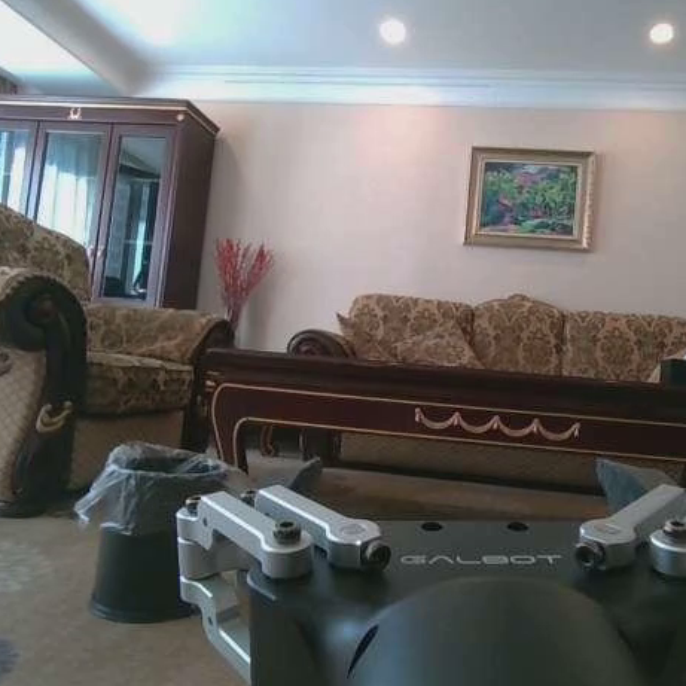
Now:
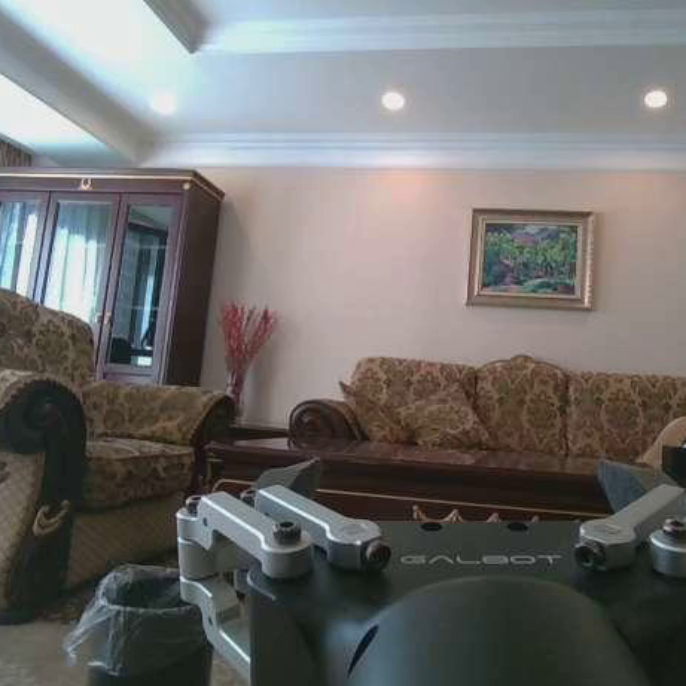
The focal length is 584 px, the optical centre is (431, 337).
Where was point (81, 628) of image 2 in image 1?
[93, 492]
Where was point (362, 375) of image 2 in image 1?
[359, 311]
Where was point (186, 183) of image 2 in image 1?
[180, 114]
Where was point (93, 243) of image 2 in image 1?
[83, 175]
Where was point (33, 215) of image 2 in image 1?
[21, 144]
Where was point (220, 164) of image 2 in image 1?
[215, 98]
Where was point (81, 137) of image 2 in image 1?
[69, 65]
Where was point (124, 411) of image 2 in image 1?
[121, 331]
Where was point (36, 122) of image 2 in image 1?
[23, 47]
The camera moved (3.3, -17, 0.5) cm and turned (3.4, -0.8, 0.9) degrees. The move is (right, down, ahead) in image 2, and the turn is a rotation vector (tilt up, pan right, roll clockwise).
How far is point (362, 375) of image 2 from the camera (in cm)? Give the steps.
Match in image 1: (359, 311)
Lens distortion: small
Without the rotation = (359, 311) rotated by (-3.4, 0.8, -0.9) degrees = (367, 347)
Parallax in y = 347 − 375 = -28 px
Pixels from centre = 347 − 337 = 10 px
Depth = (focal length × move down − pixels from centre × move ahead) / parallax = (584 × (-17) − 10 × 0.5) / (-28) = (-9928 − 5) / (-28) = -9933 / (-28) = 354.8 cm
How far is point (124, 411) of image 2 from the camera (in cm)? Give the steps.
Match in image 1: (121, 331)
Lens distortion: small
Without the rotation = (121, 331) rotated by (-3.4, 0.8, -0.9) degrees = (131, 370)
Parallax in y = 370 − 411 = -41 px
Pixels from centre = 370 − 337 = 33 px
Depth = (focal length × move down − pixels from centre × move ahead) / parallax = (584 × (-17) − 33 × 0.5) / (-41) = (-9928 − 16.5) / (-41) = -9944.5 / (-41) = 242.5 cm
